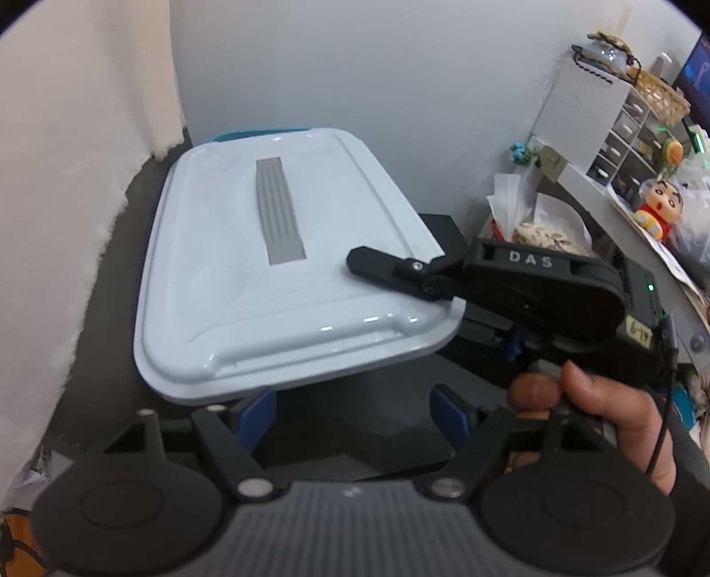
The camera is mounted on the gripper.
The estimated depth of pixel <125, 278> from the camera is 139 millimeters.
From where the picture was taken, pixel <516, 238> is about 495 millimeters away.
Relative to the camera, pixel <535, 469> sits at a depth of 60 millimeters.
